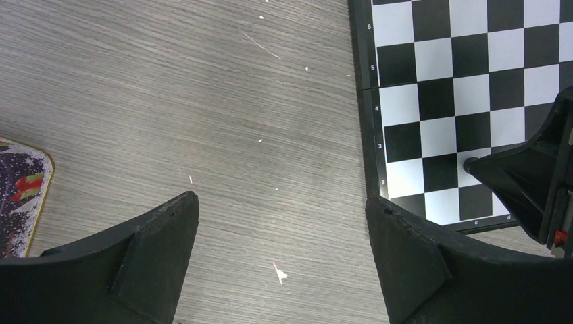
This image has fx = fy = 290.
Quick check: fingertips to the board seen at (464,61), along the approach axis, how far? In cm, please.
14
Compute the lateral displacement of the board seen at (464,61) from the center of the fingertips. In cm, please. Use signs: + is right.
+15
